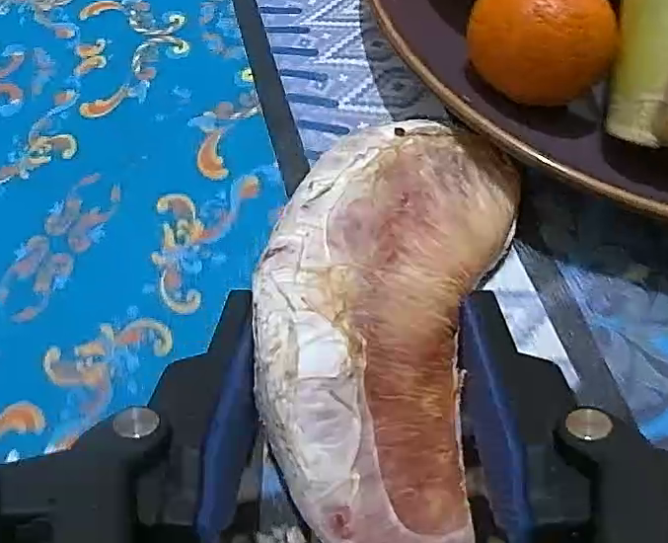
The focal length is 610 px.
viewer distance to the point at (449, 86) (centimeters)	13
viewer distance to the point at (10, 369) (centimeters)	13
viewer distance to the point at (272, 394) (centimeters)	10
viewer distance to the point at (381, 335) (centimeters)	11
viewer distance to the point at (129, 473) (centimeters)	7
